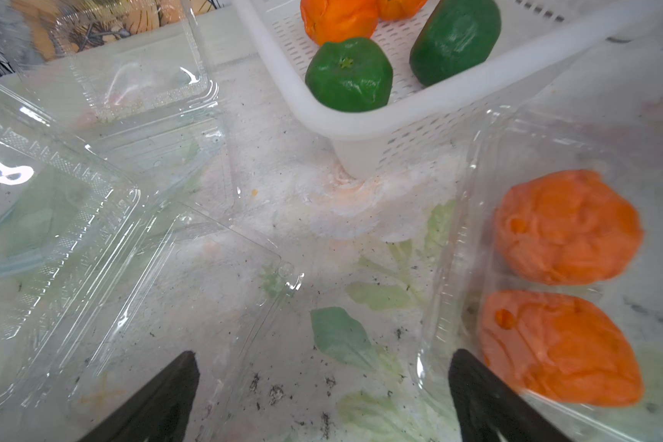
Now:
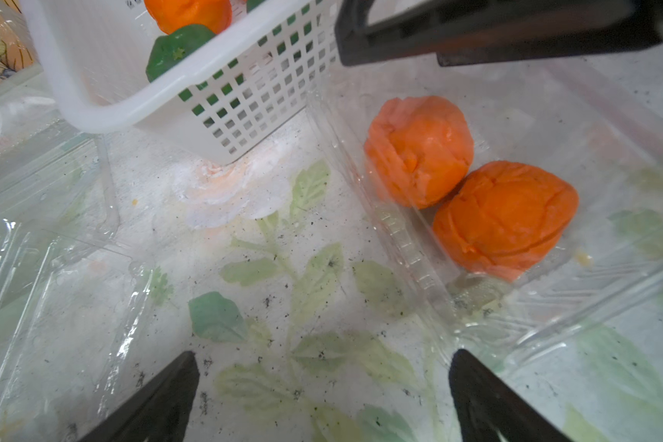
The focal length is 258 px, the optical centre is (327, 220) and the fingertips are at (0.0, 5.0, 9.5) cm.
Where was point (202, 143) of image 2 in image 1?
[362, 157]
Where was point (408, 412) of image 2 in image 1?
out of view
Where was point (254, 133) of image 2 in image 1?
[401, 156]
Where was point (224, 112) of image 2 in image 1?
[405, 135]
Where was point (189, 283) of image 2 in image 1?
[312, 292]
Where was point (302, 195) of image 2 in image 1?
[438, 230]
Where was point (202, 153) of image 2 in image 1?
[346, 165]
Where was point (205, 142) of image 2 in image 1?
[370, 157]
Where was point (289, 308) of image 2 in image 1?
[423, 346]
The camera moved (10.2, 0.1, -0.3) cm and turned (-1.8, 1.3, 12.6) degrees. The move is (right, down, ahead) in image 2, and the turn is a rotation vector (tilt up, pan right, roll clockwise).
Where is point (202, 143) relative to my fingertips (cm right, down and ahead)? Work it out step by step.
Match in image 1: (362, 157)
Lens distortion: small
Corrected for the turn = (362, 157) rotated by (1.8, -1.3, -12.6) degrees = (341, 143)
Parallax in x = 341 - 202 = 139 px
Pixels from centre = 341 - 327 = 14 px
Depth = (focal length * move right - pixels from centre * move ahead) / parallax = (258 * 10.2 - 14 * (-0.3)) / 139 = (2631.6 - (-4.2)) / 139 = 2635.8 / 139 = 19.0 cm
Right of the camera ~ -9.1 cm
Down from the camera ~ -5.3 cm
From the fingertips = (right, down, depth) - fingertips = (-9.1, -5.3, 19.0) - (0.0, 5.0, 9.5) = (-9.1, -10.3, 9.5) cm
Between the fingers? no
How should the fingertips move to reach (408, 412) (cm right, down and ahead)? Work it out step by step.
Match in image 1: out of view, so can't triangulate
Depth ~ 14.7 cm
Right of the camera ~ 4.6 cm
Down from the camera ~ 10.3 cm
From the fingertips = (right, down, depth) - fingertips = (4.6, 10.3, 14.7) - (0.0, 5.0, 9.5) = (4.6, 5.3, 5.2) cm
Between the fingers? no
